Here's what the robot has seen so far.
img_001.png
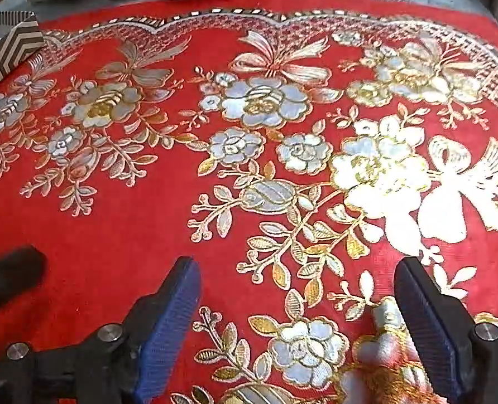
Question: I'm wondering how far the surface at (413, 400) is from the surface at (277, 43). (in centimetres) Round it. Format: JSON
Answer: {"answer_cm": 24}

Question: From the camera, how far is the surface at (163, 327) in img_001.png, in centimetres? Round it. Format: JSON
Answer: {"answer_cm": 9}

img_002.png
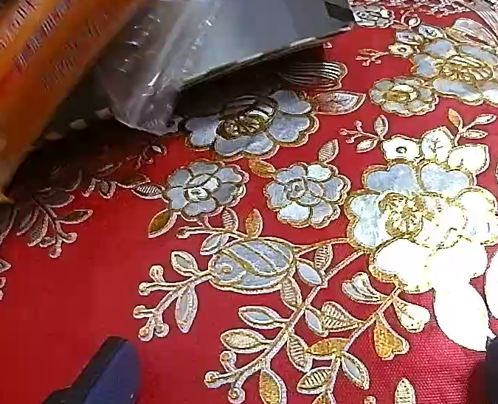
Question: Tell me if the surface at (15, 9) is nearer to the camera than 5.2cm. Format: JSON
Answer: {"answer": false}

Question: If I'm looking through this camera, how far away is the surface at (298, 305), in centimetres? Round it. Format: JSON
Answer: {"answer_cm": 13}

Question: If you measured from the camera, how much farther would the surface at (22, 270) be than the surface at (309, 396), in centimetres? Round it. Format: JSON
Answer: {"answer_cm": 4}

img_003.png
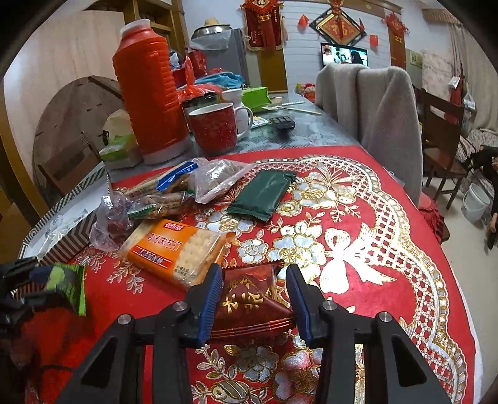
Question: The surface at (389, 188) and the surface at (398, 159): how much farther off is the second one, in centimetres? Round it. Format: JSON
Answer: {"answer_cm": 5}

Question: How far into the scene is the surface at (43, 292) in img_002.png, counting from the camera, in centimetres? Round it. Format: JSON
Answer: {"answer_cm": 14}

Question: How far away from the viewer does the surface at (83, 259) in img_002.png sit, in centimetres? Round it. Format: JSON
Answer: {"answer_cm": 15}

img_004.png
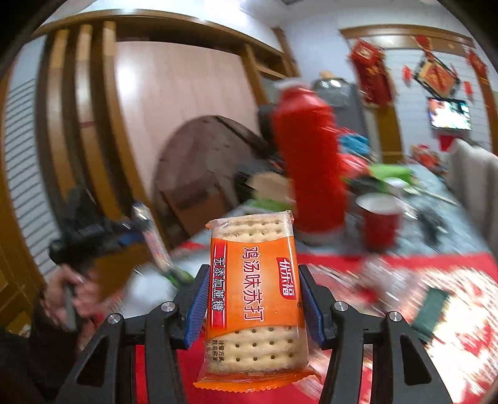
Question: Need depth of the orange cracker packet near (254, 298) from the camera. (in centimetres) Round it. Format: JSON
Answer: {"answer_cm": 10}

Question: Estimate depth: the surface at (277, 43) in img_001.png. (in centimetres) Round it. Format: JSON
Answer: {"answer_cm": 24}

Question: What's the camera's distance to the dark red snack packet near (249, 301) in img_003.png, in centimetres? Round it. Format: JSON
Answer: {"answer_cm": 11}

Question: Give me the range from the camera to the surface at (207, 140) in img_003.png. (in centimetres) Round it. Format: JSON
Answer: {"answer_cm": 32}

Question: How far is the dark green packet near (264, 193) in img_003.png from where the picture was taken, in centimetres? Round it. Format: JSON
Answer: {"answer_cm": 22}

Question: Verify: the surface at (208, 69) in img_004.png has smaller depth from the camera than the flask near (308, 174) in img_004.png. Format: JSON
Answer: {"answer": false}

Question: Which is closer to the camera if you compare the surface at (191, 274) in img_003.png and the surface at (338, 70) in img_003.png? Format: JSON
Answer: {"answer": "surface at (191, 274) in img_003.png"}

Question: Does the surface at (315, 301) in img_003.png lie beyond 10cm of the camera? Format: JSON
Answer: {"answer": false}

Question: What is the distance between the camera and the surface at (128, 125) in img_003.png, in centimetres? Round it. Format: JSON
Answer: {"answer_cm": 37}

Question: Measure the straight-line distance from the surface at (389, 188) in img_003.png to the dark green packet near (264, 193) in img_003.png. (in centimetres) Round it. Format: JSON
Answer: {"answer_cm": 17}

